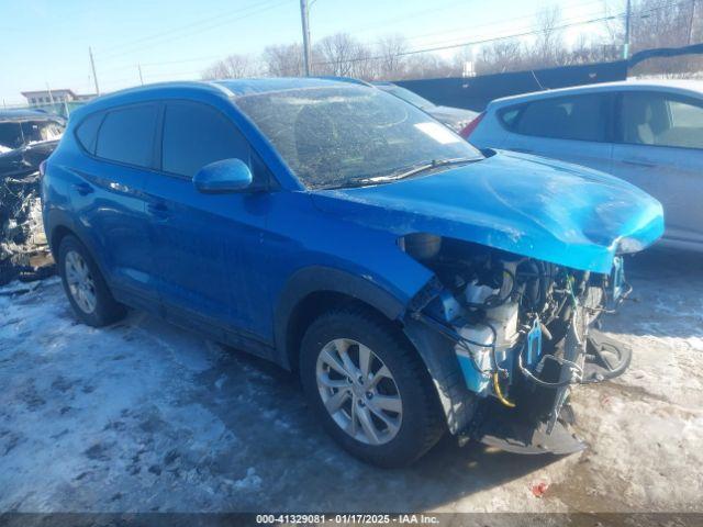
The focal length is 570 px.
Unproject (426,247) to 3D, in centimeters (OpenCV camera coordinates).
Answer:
(33, -7, 250)

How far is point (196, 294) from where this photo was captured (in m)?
3.56

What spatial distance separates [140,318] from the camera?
4945 mm

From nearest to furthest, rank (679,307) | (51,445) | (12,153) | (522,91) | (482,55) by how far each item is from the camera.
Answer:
(51,445) < (679,307) < (12,153) < (522,91) < (482,55)

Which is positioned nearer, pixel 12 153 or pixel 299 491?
pixel 299 491

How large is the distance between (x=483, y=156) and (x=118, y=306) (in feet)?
10.3

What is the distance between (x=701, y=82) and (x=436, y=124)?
117 inches

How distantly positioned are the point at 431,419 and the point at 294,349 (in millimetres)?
921

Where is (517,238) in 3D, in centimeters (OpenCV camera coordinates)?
(68, -10, 234)

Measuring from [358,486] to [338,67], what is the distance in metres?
38.3

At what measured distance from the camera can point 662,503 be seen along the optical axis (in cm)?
254

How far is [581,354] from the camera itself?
270cm

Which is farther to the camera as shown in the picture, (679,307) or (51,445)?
(679,307)

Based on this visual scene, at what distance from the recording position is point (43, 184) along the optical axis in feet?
16.0

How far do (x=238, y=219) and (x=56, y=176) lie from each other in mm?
2452

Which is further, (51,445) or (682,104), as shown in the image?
(682,104)

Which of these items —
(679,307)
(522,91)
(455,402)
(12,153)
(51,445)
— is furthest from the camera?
(522,91)

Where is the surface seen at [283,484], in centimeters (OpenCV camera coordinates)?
(-33, 109, 280)

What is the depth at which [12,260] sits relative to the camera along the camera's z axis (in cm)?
659

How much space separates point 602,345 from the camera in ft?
10.6

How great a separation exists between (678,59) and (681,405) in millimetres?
22071

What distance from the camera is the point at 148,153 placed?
3.81 m

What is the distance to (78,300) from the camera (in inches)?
194
